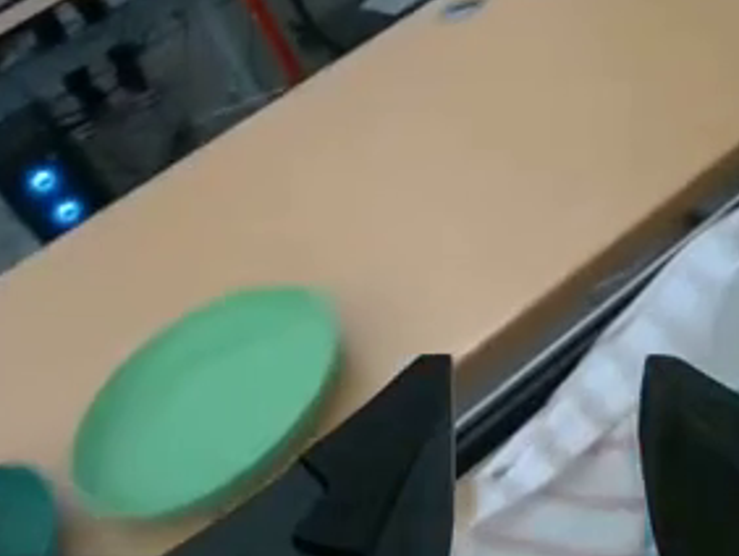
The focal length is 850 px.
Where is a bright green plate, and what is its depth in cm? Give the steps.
Location: (200, 413)
Edges: (81, 491), (333, 316)
Size in pixels = sqrt((333 - 81)**2 + (491 - 316)**2) = 307 px
Real size ~ 24.3 cm
Depth = focal length * real size / size in pixels = 850 * 24.3 / 307 = 67.3 cm
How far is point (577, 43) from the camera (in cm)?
103.7
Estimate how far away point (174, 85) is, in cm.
339.7
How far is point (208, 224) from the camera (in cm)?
101.3
